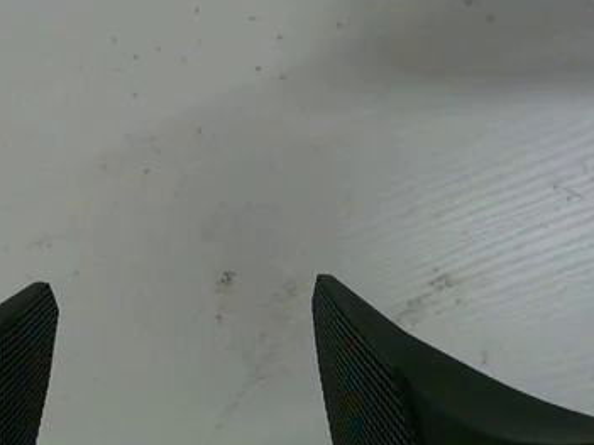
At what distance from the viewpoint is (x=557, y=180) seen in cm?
28.7

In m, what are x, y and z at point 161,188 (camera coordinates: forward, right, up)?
(0.340, -0.070, 0.018)

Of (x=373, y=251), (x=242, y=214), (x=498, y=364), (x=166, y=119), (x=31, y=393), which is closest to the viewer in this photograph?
(x=31, y=393)

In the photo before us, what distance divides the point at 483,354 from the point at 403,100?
11.7 cm

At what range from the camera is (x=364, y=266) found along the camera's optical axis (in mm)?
301

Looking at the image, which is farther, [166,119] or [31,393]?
[166,119]

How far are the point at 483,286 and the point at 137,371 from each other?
0.538ft

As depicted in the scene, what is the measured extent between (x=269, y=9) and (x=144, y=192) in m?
0.116

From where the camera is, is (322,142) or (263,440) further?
(322,142)

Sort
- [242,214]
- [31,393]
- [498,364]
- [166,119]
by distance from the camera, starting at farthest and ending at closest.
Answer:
[166,119], [242,214], [498,364], [31,393]

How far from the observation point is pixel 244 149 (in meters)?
0.332

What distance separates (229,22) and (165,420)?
206mm

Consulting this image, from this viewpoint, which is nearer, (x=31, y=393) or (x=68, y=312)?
(x=31, y=393)

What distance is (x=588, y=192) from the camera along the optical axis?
0.283 meters

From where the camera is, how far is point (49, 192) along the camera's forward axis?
0.361 metres

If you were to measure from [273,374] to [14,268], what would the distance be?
16.3 cm

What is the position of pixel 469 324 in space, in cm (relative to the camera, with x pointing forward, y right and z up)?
(28.4, 6.9, -4.1)

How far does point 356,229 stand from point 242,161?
6.7 centimetres

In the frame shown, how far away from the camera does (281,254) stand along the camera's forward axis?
314 mm

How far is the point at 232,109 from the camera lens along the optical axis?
33.9 cm

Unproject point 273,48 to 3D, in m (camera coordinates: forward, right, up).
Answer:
(0.340, -0.013, 0.089)

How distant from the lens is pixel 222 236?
324 millimetres

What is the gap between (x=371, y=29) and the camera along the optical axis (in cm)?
32.7
